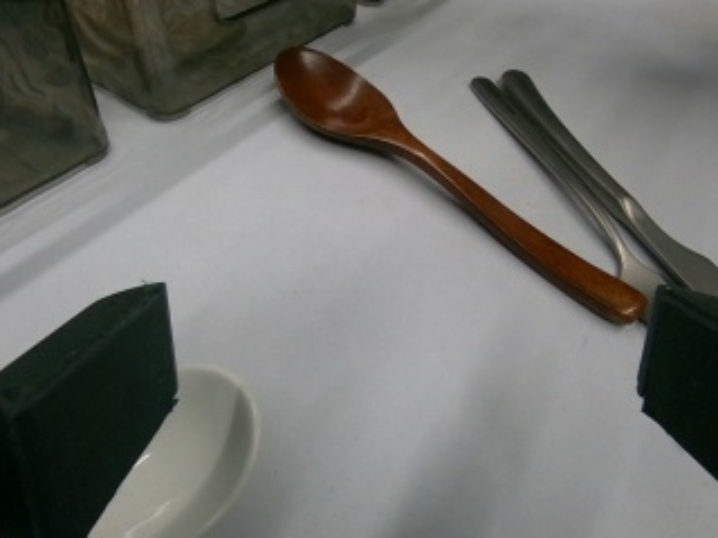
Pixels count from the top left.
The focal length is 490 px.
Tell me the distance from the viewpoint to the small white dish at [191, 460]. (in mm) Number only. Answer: 122
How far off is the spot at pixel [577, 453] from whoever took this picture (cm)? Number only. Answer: 13.2
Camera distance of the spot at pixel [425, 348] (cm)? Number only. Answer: 15.0
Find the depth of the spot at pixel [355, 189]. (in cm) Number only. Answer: 19.4
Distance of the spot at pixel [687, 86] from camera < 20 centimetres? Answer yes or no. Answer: no
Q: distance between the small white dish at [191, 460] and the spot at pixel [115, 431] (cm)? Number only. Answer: 5.7
